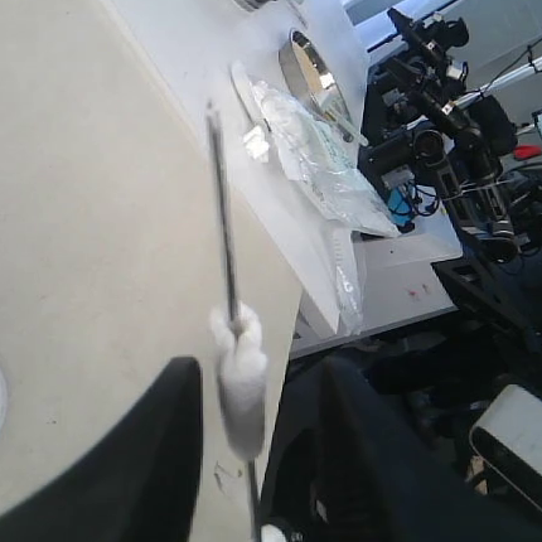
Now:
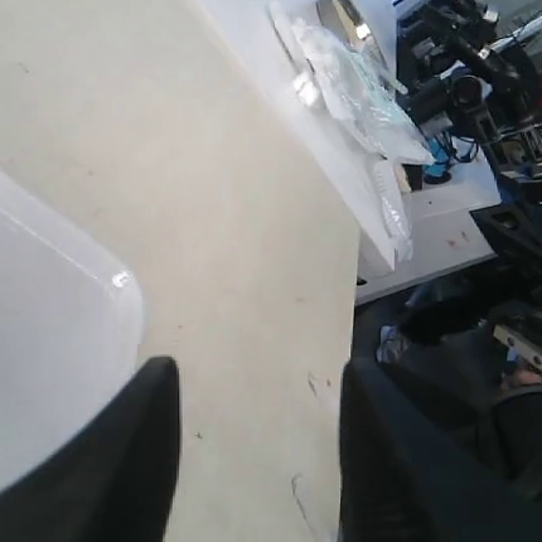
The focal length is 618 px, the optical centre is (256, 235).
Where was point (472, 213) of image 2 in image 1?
[433, 265]
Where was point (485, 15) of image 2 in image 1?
[450, 72]
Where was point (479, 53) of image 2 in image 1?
[442, 109]
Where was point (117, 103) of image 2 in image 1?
[14, 161]
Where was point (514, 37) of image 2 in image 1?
[481, 92]
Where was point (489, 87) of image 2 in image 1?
[452, 143]
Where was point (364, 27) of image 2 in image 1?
[329, 76]
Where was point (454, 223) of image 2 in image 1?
[415, 274]
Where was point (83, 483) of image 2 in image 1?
on the gripper
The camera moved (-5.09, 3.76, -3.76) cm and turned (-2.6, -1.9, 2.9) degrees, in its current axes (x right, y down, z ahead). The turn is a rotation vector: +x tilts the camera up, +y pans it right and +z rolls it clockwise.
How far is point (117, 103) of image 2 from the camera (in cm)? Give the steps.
In image 1: (14, 161)
Lens distortion: small
Corrected for the turn = (14, 161) rotated by (2.6, 1.9, -2.9) degrees = (32, 145)
Shift in x = 32 - 117 = -85 px
Pixels from centre = 32 - 256 = -224 px
Depth = (focal length × move right - pixels from centre × move ahead) / shift = (618 × (-5.09) - (-224) × (-3.76)) / (-85) = (-3145.62 - 842.24) / (-85) = -3987.86 / (-85) = 46.9 cm
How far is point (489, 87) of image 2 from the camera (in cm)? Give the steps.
In image 1: (452, 143)
Lens distortion: small
Corrected for the turn = (452, 143) rotated by (2.6, 1.9, -2.9) degrees = (471, 102)
Shift in x = 471 - 489 = -18 px
Pixels from centre = 471 - 256 = 215 px
Depth = (focal length × move right - pixels from centre × move ahead) / shift = (618 × (-5.09) - 215 × (-3.76)) / (-18) = (-3145.62 - (-808.4)) / (-18) = -2337.22 / (-18) = 129.8 cm
